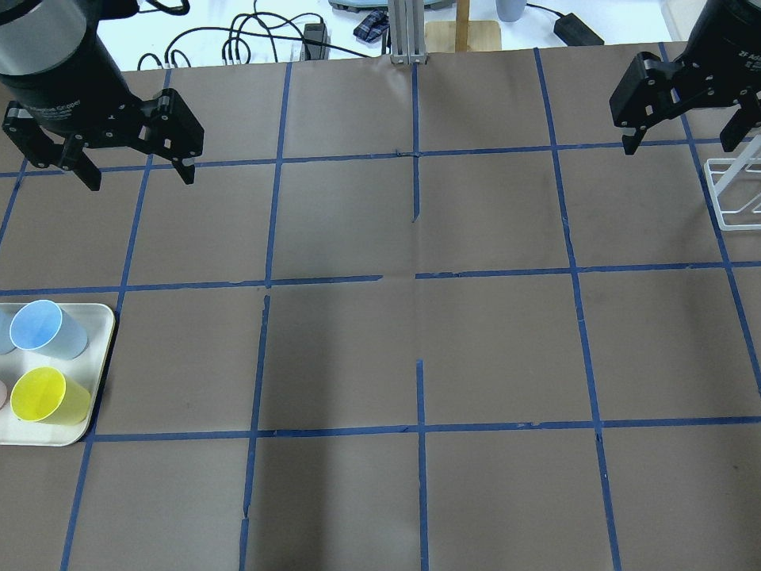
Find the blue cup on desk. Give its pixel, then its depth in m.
(509, 10), 1.181 m
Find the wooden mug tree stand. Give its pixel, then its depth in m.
(462, 34), 1.137 m
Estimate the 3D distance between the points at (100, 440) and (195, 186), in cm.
44.3
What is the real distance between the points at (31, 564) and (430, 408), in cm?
57.4
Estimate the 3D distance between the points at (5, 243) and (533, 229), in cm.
89.7
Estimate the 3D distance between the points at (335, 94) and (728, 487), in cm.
89.8
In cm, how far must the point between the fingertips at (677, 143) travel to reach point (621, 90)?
9.6
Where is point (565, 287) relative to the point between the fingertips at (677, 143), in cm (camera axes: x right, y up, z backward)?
-0.6, -13.7, -34.2
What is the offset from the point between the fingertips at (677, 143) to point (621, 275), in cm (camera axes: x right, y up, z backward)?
8.1, -11.8, -34.6
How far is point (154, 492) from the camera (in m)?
0.77
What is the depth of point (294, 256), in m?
0.91
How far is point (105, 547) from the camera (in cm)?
74.4
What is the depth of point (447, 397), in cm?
80.0
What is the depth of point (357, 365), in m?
0.83
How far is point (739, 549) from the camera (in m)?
0.70
